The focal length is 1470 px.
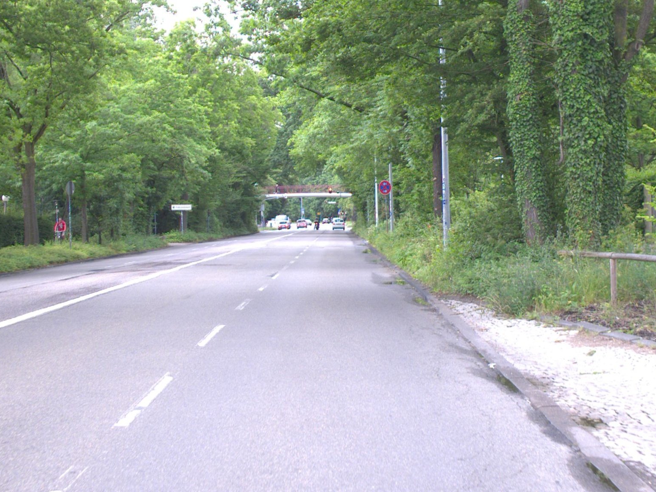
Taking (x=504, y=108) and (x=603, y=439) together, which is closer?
(x=603, y=439)

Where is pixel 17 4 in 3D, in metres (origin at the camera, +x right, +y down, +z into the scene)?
(-9.70, -7.49, 45.73)

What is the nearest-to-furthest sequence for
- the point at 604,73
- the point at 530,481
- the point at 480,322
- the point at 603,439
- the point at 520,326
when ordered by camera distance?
the point at 530,481 → the point at 603,439 → the point at 520,326 → the point at 480,322 → the point at 604,73

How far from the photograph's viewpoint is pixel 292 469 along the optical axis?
28.1 ft

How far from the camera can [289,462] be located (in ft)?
28.5

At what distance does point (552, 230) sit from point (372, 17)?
516 centimetres

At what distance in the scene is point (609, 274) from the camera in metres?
19.5

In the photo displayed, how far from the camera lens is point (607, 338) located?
1572 centimetres

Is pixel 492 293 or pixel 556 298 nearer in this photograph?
pixel 556 298

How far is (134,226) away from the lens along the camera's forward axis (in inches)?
2990

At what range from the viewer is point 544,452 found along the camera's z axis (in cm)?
905

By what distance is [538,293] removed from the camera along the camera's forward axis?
19.4 m

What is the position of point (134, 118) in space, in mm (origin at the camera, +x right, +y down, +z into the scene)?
(-9163, -5974, 69351)

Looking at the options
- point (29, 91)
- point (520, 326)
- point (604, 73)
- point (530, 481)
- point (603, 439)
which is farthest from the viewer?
point (29, 91)

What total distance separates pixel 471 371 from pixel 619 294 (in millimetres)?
6035

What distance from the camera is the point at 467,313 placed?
20586 mm

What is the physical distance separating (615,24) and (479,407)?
38.7 feet

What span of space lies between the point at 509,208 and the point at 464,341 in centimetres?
1236

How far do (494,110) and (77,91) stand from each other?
27.0 m

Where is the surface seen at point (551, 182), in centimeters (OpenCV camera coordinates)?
(347, -98, 2273)

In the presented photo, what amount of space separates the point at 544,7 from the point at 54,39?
26.0m

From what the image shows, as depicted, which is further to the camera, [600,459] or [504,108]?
[504,108]

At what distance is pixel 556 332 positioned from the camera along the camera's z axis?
16.8 meters
